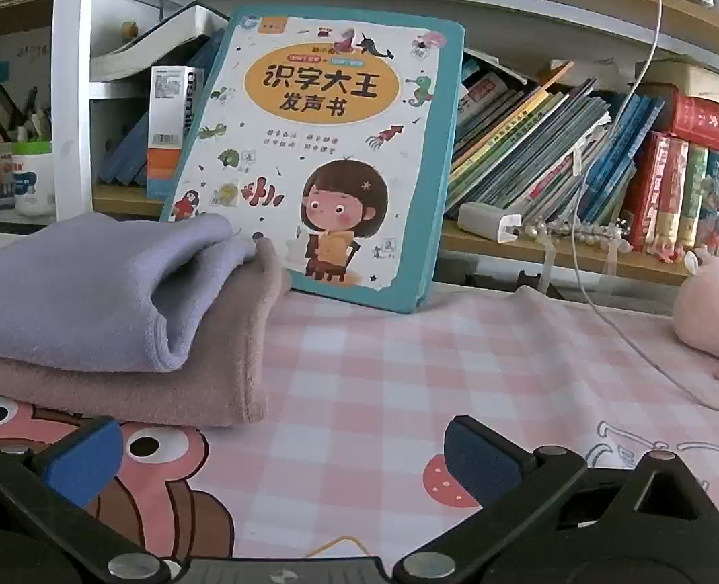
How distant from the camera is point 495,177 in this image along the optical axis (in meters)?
0.52

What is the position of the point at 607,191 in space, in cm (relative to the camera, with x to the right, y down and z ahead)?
(28.8, -11.3, 52.0)

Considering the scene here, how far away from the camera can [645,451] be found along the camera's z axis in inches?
9.65

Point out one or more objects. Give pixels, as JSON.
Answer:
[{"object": "white cable", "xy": [655, 365]}]

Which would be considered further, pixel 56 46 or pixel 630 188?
pixel 630 188

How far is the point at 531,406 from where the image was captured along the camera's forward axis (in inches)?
11.04

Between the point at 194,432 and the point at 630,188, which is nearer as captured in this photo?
the point at 194,432

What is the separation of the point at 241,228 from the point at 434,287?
0.581 ft

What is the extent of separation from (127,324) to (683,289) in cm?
44.6

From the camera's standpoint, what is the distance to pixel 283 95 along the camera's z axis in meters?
0.44

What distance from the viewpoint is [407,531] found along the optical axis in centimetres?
18.5

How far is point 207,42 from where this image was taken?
47.7cm

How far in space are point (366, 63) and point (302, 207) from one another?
154 mm

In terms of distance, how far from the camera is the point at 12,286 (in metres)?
0.22

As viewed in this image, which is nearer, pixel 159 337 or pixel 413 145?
pixel 159 337

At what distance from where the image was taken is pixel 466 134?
52.0 cm

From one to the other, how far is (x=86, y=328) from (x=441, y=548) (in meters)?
0.19

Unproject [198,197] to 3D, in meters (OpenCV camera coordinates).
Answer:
(-0.142, -0.085, 0.429)
